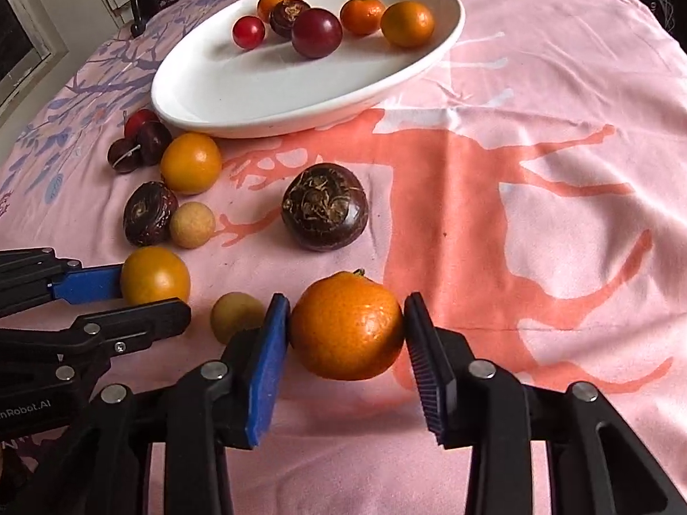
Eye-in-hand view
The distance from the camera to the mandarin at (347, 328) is 10.1 cm.
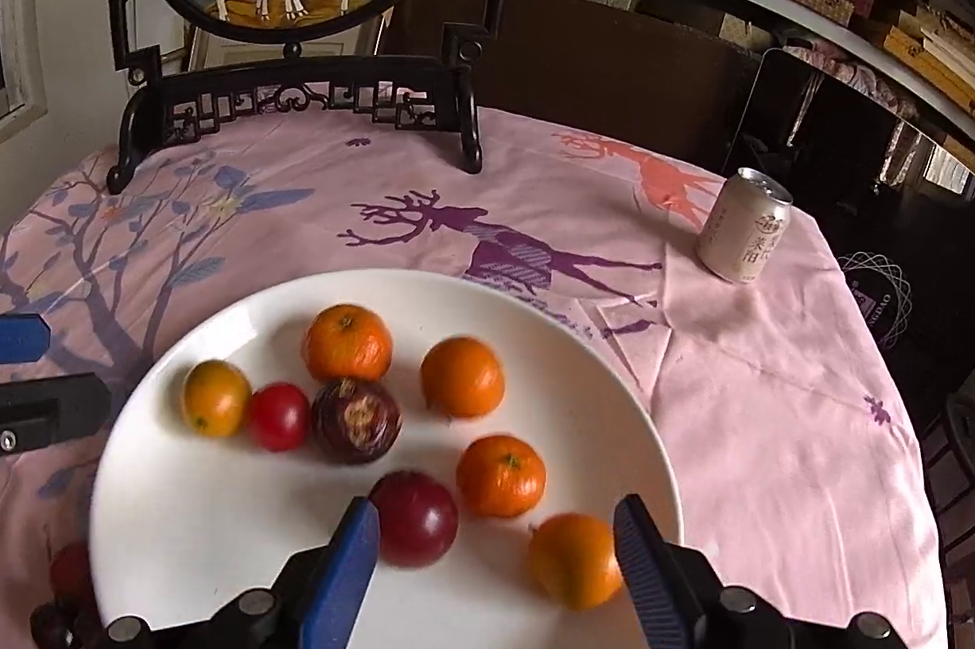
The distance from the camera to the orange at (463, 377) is 21.9 cm.
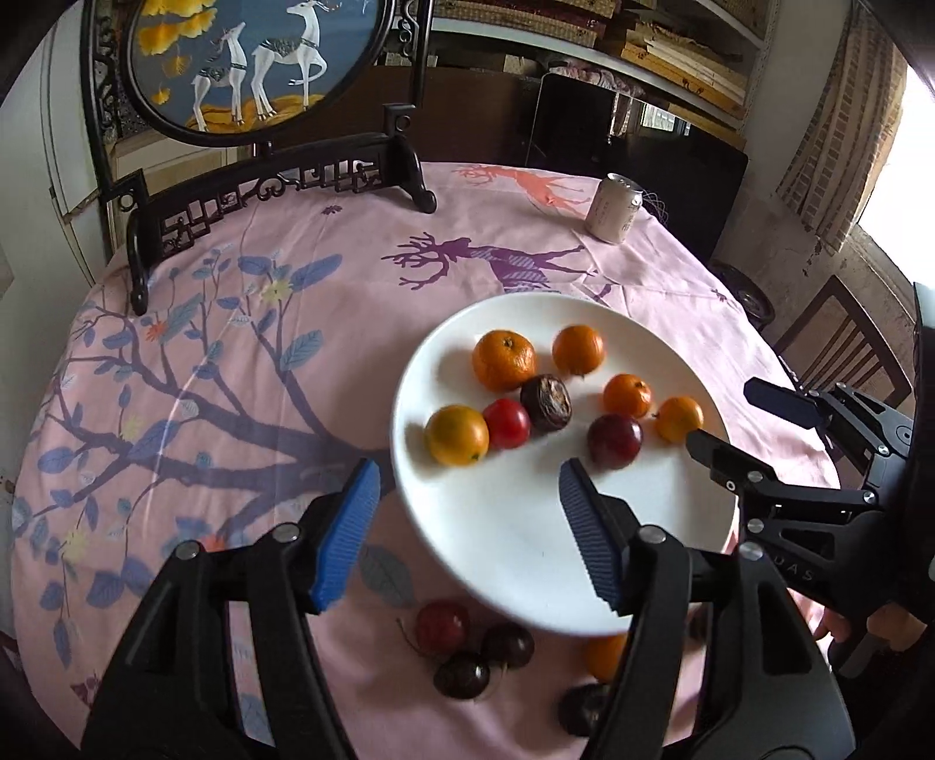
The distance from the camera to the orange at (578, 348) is 25.5 cm.
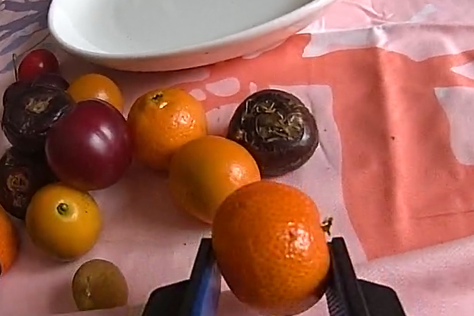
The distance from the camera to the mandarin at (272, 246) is 10.2 cm.
